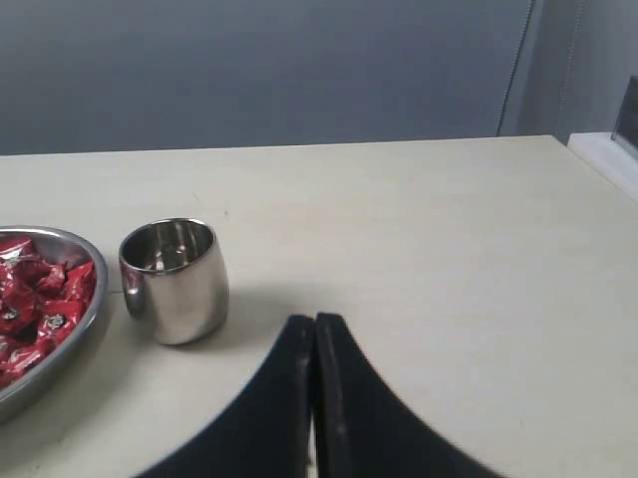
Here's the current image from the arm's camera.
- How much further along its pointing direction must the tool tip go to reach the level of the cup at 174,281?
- 19.2 cm
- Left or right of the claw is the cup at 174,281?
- Left
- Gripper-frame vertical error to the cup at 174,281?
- 8.2 cm down
